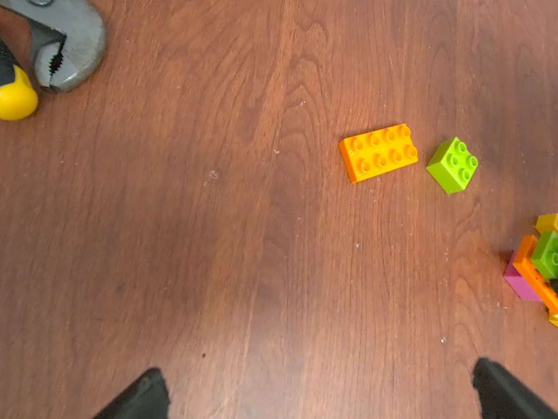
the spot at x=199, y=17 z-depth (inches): 8.9
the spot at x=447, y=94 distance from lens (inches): 11.2
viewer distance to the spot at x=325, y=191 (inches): 9.2
